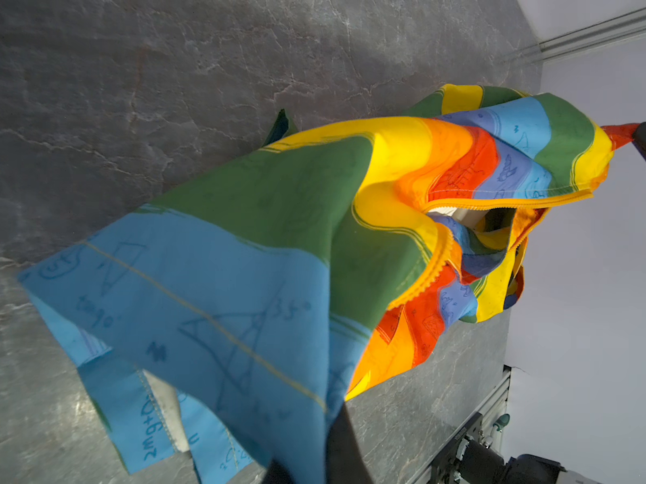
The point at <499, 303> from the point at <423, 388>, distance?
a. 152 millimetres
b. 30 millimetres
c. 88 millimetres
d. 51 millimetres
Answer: a.
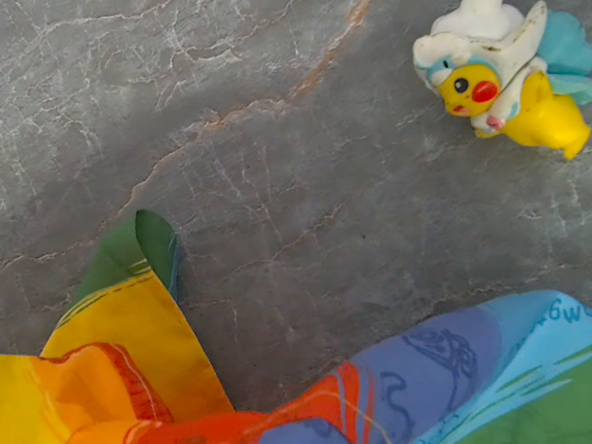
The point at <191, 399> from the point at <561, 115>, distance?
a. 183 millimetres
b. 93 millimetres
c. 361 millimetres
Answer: a.
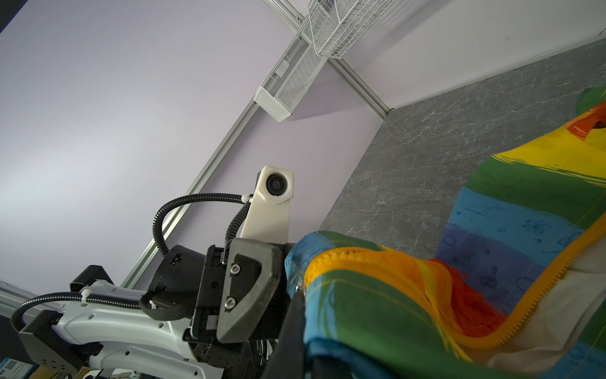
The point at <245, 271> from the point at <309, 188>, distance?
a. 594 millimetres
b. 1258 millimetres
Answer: a.
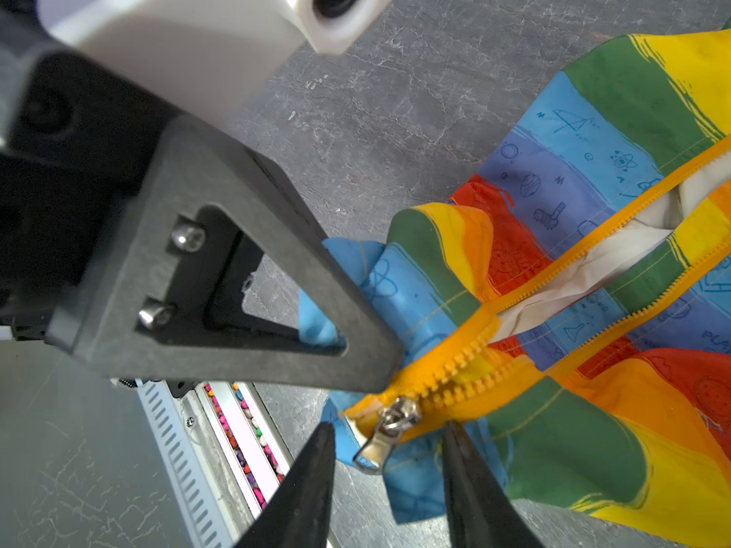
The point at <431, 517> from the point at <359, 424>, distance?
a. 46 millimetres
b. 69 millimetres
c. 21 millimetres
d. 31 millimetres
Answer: d.
